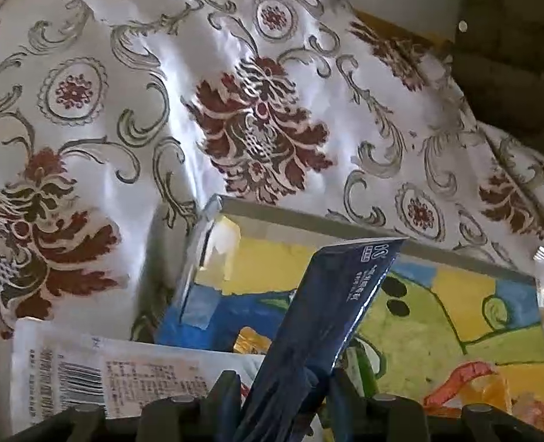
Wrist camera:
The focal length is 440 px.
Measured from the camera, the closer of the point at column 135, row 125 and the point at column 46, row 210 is the point at column 46, row 210.
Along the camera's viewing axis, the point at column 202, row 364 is 20.6 cm out.
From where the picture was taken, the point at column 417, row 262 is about 38.0 cm away.
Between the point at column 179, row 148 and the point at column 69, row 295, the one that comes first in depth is the point at column 69, row 295.
